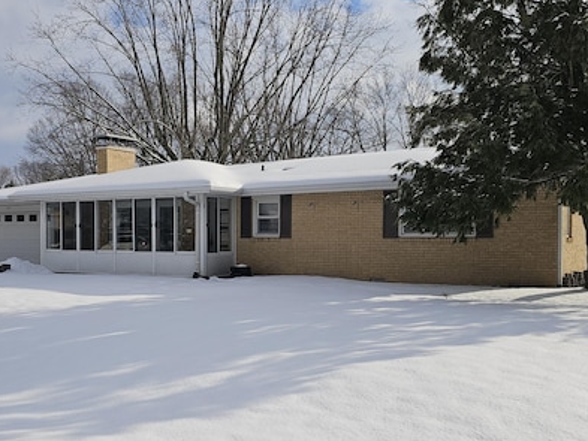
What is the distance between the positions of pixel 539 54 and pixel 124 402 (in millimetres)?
9999

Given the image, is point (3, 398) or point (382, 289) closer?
point (3, 398)

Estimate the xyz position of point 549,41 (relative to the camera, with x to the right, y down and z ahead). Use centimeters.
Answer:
(435, -306, 1143)

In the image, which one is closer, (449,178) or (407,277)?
(449,178)

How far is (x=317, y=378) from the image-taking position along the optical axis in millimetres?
5696

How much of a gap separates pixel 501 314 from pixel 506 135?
3.41m

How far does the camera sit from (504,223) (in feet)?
46.2

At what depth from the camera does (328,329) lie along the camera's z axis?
318 inches

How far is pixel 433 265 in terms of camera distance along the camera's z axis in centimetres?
1455

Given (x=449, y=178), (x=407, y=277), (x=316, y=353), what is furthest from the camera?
(x=407, y=277)

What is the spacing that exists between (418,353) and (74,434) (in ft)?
11.9

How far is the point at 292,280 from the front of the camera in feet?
47.0

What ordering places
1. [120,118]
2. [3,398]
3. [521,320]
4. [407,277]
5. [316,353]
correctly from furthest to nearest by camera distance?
[120,118]
[407,277]
[521,320]
[316,353]
[3,398]

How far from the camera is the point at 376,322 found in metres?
8.67

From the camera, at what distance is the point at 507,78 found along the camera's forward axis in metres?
11.8

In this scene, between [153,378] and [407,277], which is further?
[407,277]

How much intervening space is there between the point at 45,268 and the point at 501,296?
12.7m

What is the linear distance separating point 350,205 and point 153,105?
2002 cm

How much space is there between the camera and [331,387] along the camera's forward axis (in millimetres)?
5435

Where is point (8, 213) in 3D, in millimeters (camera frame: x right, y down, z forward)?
(-9601, -263, 20374)

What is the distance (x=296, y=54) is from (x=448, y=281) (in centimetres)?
2111

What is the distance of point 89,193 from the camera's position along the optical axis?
670 inches

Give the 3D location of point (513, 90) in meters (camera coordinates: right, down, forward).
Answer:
(3.66, -2.17, 11.09)
